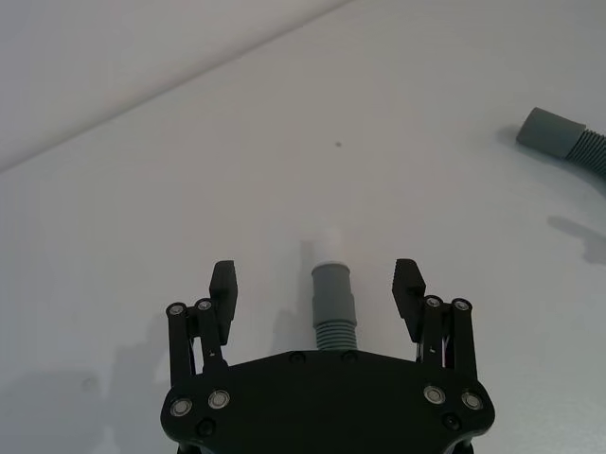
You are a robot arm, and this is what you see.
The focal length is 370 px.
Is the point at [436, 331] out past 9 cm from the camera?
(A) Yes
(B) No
A

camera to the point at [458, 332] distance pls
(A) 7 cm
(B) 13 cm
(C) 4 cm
B

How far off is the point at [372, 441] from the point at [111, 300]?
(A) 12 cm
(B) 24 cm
B

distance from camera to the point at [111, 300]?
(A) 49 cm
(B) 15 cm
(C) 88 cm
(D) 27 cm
D

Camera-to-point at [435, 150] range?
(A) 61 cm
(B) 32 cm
B

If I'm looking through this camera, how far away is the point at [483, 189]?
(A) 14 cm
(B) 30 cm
B

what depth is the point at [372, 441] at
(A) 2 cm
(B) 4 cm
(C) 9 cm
C

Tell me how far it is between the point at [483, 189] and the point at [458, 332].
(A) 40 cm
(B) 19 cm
B

